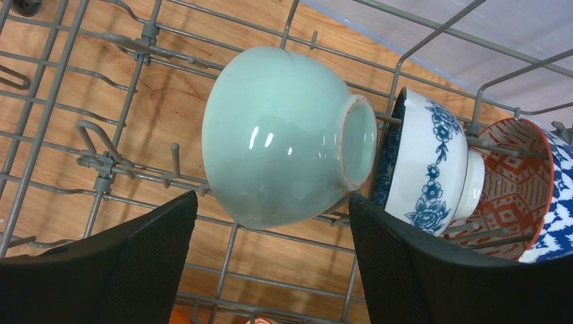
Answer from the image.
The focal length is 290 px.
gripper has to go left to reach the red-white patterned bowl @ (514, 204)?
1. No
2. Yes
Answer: 1.
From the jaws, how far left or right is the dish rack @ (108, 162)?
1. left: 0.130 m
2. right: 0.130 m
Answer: 1.
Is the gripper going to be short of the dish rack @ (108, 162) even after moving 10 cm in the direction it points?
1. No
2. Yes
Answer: 1.
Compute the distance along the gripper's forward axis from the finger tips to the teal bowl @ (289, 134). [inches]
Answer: 0.5 in
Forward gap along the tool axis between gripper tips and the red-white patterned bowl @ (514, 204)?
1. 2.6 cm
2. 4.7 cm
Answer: 2.
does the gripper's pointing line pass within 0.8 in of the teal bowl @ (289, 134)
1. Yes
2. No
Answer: 2.
